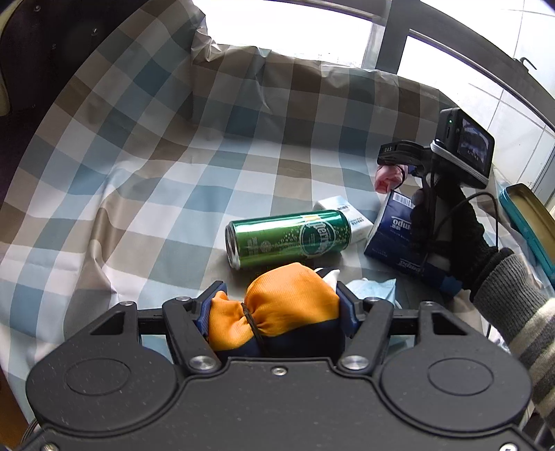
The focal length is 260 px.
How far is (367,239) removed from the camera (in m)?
0.348

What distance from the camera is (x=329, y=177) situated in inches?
18.70

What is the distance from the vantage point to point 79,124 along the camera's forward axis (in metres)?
0.339

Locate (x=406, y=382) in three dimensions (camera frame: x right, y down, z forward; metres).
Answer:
(0.030, 0.037, 0.048)

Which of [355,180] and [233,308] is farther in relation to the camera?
[355,180]

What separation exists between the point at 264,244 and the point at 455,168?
21.5cm

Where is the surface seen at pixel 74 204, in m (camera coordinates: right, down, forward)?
(-0.336, -0.036, 0.322)

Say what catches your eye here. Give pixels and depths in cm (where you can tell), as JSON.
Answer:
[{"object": "teal-rimmed tin", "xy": [527, 215]}, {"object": "checked tablecloth", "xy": [173, 180], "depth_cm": 39.9}, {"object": "dark blue tissue pack", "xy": [391, 232], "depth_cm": 30.5}, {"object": "white tissue pack", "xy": [347, 215]}, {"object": "light blue mask", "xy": [374, 290], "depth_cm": 24.2}, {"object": "green Perrier can", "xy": [288, 238], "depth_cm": 27.6}]

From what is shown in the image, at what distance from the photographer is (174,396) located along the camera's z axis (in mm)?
46

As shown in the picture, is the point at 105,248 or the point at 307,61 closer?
the point at 105,248

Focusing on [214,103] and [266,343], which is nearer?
[266,343]

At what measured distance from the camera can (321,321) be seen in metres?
0.108

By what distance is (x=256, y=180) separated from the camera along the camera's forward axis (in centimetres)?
43.3

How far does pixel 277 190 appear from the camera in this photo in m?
0.418

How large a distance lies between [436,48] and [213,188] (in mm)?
817

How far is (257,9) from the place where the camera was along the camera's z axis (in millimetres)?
572

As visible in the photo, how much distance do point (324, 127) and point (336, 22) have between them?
1.358ft

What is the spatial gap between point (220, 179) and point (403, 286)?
1.074 ft
